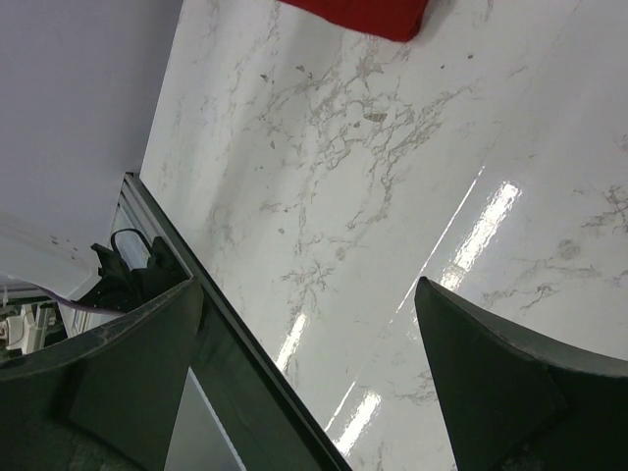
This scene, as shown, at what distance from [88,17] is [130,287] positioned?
44.5 centimetres

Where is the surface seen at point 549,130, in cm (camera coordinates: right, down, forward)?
(16.0, -7.2, 25.5)

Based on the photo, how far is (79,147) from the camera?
714 millimetres

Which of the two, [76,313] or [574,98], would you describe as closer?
[574,98]

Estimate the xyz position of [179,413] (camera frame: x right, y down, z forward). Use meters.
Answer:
(-0.215, 0.287, 0.616)

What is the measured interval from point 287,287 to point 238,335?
12.1 cm

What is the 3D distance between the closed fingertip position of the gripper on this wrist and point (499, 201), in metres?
0.195

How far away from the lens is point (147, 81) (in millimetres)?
718

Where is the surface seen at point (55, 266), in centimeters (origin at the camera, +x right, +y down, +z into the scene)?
(-30.4, 3.5, 45.0)

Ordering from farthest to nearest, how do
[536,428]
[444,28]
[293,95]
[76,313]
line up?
[76,313] > [293,95] > [444,28] > [536,428]

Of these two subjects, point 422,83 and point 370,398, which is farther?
point 370,398

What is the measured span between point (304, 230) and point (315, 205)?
30mm

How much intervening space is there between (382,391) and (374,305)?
0.077 m

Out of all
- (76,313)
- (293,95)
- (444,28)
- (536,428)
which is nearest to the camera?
(536,428)

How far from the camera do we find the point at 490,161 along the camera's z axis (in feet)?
0.927

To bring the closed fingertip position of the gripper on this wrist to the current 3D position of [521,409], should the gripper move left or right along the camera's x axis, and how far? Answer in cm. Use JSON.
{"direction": "right", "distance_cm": 4.3}

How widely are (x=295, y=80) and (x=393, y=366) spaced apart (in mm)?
319

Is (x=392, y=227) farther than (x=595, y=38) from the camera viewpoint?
Yes

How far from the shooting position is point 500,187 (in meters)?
0.277

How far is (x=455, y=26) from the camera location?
0.990 ft

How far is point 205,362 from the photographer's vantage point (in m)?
0.557

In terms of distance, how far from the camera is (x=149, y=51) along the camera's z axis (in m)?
0.690

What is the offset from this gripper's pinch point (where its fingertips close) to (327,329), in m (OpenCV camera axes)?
(0.017, 0.075, 0.247)

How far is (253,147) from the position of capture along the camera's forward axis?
487 mm

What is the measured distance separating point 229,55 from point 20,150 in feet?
1.390

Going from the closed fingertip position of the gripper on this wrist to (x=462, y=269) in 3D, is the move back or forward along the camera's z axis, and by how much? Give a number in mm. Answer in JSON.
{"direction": "forward", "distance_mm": 148}

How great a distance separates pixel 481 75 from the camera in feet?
0.944
